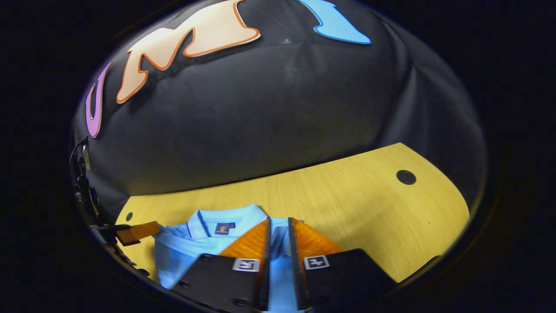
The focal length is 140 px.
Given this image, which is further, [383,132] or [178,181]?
[383,132]

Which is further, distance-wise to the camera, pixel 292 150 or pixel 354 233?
pixel 292 150

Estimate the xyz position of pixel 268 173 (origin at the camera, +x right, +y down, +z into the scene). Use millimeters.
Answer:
(-23, 34, 319)

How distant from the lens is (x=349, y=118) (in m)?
0.281

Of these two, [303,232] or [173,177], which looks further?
[173,177]

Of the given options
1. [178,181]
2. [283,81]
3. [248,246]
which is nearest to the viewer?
[248,246]

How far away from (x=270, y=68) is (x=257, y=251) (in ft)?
0.933

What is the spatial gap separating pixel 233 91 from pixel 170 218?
346mm

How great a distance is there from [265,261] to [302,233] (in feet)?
0.166

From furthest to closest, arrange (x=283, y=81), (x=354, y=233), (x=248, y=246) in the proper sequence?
(x=283, y=81) → (x=354, y=233) → (x=248, y=246)

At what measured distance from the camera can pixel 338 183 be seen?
25.0 cm

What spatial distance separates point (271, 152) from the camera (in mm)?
291

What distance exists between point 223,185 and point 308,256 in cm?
28.9

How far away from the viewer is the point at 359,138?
320 mm

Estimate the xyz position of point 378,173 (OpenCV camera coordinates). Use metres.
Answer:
(0.217, 0.032, 0.243)

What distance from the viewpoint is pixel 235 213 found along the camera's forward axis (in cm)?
23.6

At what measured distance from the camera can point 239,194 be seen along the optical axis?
0.915ft

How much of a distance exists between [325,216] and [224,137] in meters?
0.241

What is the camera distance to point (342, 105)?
261mm

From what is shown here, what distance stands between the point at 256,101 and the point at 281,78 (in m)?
0.067

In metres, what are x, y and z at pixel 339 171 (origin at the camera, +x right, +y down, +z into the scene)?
(0.133, 0.029, 0.279)

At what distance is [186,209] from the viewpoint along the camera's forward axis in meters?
0.254

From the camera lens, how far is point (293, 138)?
0.283 metres
